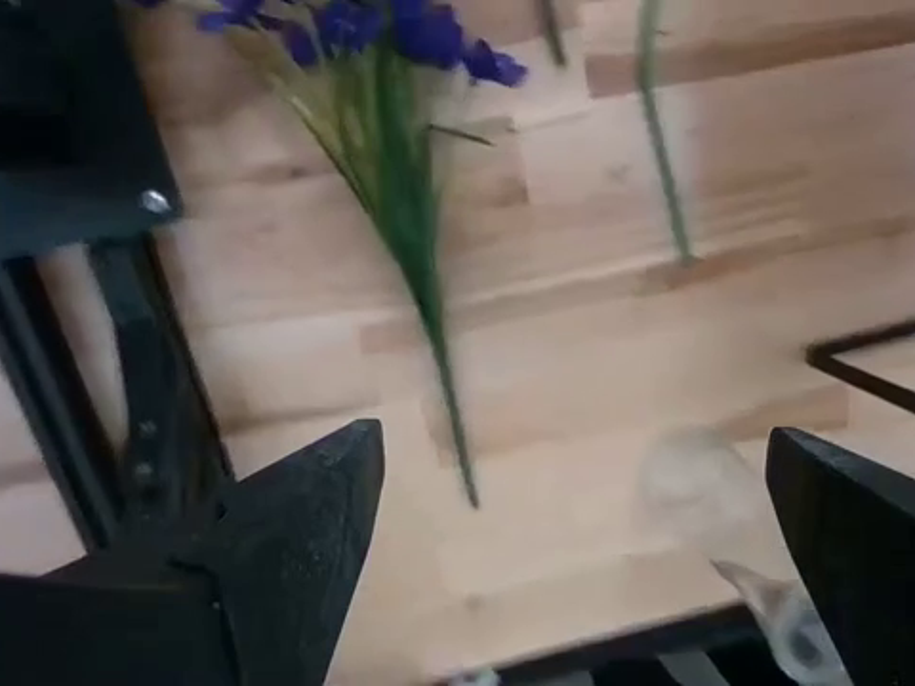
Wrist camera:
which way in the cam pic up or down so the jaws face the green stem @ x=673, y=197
Up, as the camera sees it.
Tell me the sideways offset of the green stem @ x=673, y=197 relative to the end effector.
Approximately 6.5 centimeters to the right.
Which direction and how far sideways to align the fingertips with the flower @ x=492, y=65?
Should be 2.8 centimeters to the left.
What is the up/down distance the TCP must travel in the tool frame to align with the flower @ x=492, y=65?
8.2 centimeters up relative to the gripper axis.
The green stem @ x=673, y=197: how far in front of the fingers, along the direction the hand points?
23.1 centimeters or so.
